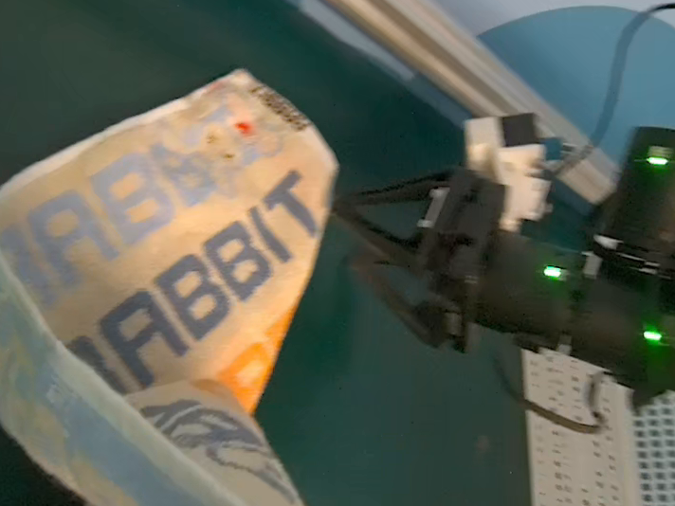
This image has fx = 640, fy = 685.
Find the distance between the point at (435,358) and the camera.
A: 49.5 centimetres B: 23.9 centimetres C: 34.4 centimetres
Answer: A
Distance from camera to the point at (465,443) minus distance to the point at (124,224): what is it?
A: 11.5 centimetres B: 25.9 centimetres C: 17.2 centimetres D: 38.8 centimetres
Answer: C
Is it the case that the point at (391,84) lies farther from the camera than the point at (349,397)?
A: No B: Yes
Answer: B
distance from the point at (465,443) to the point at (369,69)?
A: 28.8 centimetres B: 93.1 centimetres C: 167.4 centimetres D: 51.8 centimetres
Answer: A
